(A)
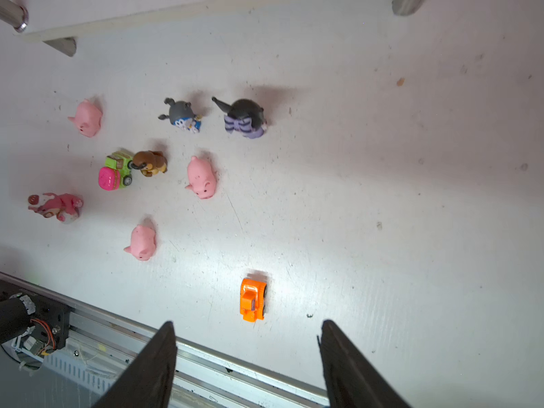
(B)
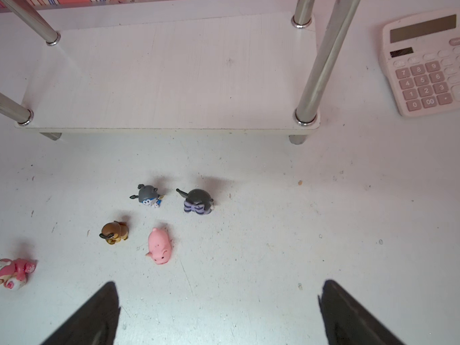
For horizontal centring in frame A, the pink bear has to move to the right.
